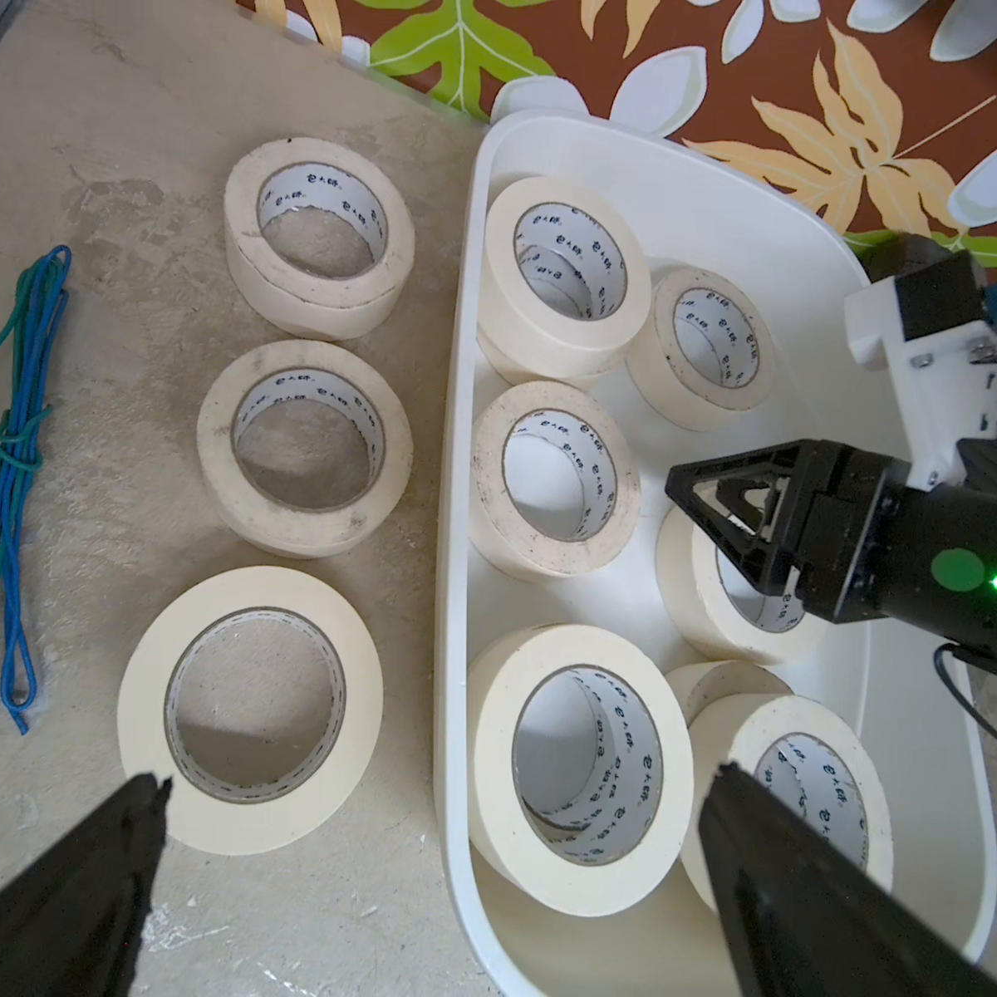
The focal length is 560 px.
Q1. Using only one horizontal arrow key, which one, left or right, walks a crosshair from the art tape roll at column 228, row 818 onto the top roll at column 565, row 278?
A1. right

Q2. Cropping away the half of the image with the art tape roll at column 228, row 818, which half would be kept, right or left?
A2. right

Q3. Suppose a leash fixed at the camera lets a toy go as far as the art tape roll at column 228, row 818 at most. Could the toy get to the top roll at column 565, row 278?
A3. no

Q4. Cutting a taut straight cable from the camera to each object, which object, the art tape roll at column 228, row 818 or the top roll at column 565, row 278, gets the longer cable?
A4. the top roll

